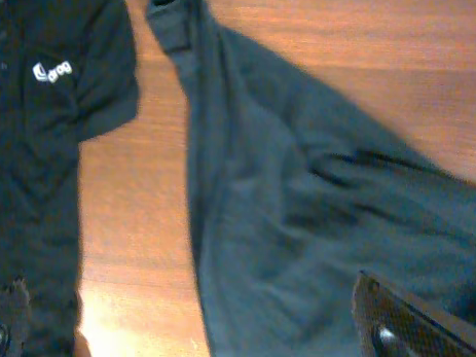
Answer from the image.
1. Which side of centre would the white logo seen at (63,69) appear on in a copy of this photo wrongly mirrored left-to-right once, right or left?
Right.
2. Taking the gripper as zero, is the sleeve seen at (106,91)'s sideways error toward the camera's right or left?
Left.
